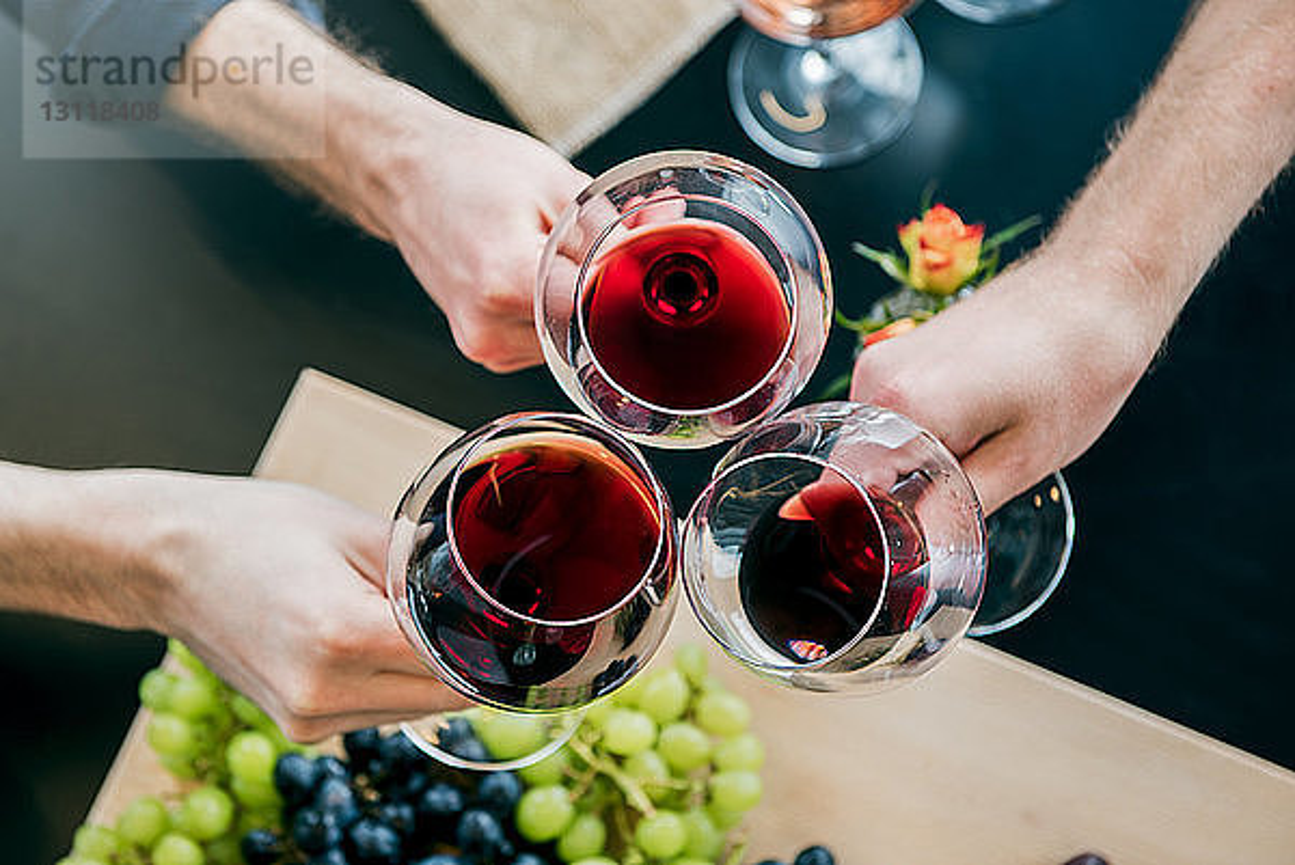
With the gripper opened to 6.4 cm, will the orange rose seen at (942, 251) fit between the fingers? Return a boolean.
True

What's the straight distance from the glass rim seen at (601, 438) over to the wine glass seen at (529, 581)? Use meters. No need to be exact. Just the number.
0.06

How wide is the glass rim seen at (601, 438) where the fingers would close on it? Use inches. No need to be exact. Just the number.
3

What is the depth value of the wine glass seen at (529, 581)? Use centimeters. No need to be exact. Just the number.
64

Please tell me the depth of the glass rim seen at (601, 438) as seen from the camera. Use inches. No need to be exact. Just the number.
25

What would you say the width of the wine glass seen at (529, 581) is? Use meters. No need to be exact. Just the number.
0.09

